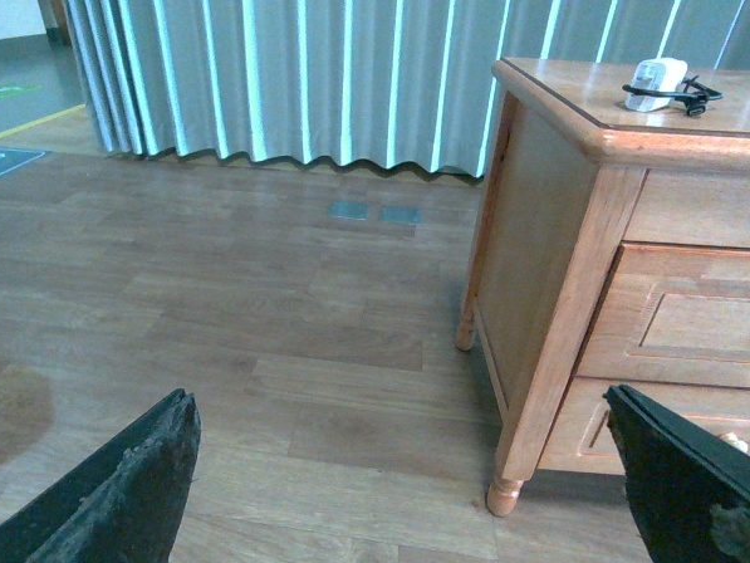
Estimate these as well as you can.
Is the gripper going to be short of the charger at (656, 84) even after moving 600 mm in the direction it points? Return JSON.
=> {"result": false}
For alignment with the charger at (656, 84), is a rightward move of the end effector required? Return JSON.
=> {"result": true}
